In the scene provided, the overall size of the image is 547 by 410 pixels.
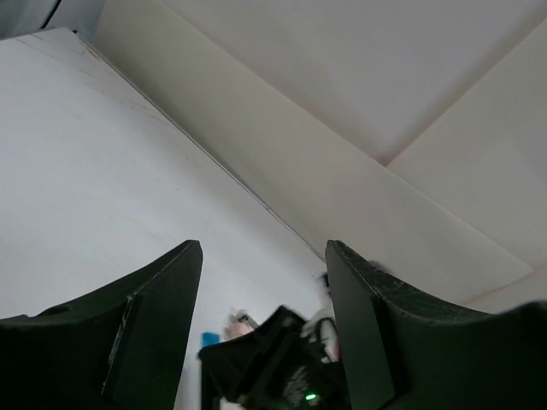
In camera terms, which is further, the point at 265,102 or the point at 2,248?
the point at 265,102

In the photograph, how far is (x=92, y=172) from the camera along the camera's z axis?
436 millimetres

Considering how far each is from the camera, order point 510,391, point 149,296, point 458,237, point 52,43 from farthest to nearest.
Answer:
point 458,237 → point 52,43 → point 149,296 → point 510,391

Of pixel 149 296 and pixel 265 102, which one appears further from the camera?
pixel 265 102

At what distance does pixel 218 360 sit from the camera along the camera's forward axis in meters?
0.34

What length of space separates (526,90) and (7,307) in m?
0.82

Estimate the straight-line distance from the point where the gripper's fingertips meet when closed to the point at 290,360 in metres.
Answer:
0.18

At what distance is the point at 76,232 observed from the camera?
370 millimetres

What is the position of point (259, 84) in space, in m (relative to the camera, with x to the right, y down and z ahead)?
(-0.032, -0.245, 0.651)

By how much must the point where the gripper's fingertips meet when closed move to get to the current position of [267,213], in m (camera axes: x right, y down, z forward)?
(-0.012, -0.007, 0.613)

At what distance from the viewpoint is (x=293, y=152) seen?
729 mm

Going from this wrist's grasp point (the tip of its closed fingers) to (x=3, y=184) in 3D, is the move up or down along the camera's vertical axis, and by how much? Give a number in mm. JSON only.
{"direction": "up", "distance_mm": 42}

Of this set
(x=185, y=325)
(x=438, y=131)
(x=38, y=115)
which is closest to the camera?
(x=185, y=325)

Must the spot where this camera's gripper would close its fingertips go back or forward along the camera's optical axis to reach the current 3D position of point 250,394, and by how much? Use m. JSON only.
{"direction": "forward", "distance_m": 0.135}

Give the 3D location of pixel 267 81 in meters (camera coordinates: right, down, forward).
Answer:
(-0.015, -0.251, 0.651)

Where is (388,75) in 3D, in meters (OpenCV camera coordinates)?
(0.211, -0.252, 0.623)

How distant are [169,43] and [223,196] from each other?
12.01 inches

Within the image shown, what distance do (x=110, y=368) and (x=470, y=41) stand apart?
707 mm

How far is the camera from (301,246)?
0.80m

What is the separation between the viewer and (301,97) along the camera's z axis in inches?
26.13

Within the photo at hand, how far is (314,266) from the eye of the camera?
795 millimetres

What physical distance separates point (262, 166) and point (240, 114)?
0.13 meters

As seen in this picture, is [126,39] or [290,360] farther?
[126,39]

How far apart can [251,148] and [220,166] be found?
3.15 inches

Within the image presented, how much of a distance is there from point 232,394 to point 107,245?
8.81 inches

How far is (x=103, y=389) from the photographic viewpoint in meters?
0.07

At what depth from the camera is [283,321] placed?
1.001ft
